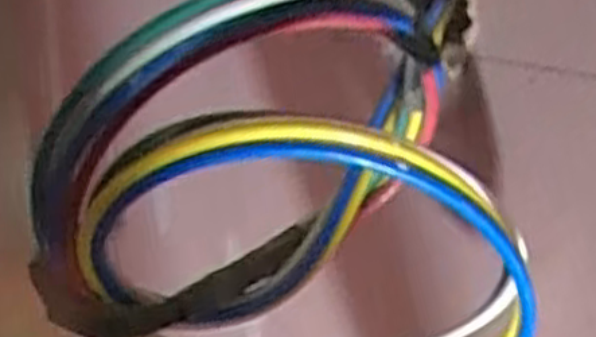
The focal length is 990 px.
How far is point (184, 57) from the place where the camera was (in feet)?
0.725

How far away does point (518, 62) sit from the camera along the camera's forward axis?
25.9 cm

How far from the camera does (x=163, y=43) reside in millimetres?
218

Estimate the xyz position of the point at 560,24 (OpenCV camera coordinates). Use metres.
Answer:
(0.063, -0.034, 0.240)

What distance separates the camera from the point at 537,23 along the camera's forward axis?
25.0 cm

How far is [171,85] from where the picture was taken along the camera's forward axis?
8.78 inches

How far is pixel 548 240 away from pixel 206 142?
0.103 meters

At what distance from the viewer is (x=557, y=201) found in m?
0.255

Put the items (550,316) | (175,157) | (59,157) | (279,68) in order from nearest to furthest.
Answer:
(175,157) < (59,157) < (550,316) < (279,68)

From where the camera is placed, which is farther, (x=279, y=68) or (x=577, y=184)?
(x=279, y=68)

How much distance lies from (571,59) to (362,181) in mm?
78

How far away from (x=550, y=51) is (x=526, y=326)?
6.7 centimetres

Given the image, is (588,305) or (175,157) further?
(588,305)

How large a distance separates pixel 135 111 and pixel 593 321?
12.2cm

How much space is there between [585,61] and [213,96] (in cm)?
8.8

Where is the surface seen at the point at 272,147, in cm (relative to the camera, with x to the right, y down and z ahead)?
(-0.5, -0.4, 19.7)

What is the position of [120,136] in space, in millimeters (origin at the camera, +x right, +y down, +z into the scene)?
(-42, -7, 230)

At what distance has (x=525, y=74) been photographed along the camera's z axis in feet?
0.849

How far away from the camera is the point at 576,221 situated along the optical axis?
247 mm

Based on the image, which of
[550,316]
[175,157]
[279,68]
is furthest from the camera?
[279,68]

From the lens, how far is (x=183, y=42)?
0.719ft
